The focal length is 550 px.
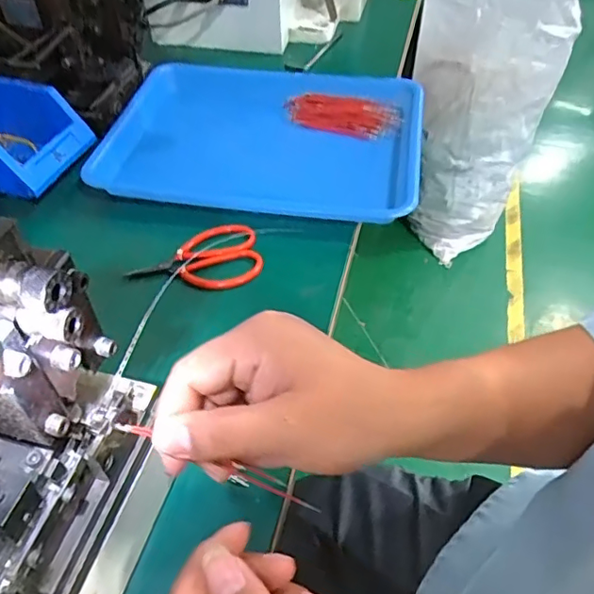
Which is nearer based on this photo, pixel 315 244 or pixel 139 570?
pixel 139 570

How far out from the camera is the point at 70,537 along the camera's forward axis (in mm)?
264

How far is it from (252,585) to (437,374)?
14.1cm

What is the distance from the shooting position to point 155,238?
1.686ft

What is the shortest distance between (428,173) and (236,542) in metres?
1.242

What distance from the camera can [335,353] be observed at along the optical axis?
0.257m

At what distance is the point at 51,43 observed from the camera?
0.563 m

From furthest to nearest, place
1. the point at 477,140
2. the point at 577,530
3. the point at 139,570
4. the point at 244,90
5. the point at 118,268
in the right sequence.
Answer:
the point at 477,140, the point at 244,90, the point at 118,268, the point at 139,570, the point at 577,530

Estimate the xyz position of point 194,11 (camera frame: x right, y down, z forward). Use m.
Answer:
(-0.133, -0.372, 0.717)

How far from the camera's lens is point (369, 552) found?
0.499m

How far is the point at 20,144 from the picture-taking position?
602 millimetres

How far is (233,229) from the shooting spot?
500mm

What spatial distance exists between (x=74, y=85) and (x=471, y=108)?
2.638 feet

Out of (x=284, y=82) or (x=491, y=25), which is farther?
(x=491, y=25)

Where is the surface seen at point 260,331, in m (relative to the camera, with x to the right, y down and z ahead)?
(-0.017, 0.016, 0.253)

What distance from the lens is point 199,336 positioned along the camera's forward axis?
0.449 m

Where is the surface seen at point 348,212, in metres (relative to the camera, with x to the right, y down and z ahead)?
(0.048, -0.078, 0.509)

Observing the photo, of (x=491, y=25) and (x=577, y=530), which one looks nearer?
(x=577, y=530)

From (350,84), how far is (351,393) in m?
0.504

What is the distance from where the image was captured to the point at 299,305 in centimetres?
46.2

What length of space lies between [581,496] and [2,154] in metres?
0.532

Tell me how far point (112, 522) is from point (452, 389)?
7.47 inches

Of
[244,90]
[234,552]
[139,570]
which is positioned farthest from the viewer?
[244,90]
